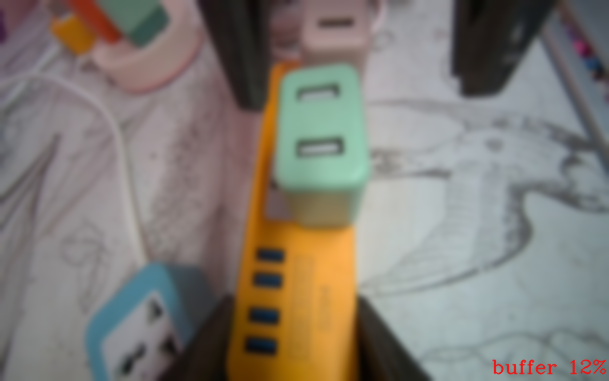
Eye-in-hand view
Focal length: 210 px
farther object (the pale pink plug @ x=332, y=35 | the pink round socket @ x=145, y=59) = the pink round socket
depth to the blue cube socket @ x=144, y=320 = 4in
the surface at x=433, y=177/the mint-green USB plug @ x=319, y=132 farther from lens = the surface at x=433, y=177
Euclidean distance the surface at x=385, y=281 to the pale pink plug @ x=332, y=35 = 4in
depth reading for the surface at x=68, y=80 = 10in
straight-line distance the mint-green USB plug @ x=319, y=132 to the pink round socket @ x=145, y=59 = 8in
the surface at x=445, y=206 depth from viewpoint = 5in
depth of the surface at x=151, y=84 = 8in
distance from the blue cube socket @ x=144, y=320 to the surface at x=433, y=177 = 6in
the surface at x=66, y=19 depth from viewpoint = 10in
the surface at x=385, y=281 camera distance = 4in
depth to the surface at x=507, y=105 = 5in
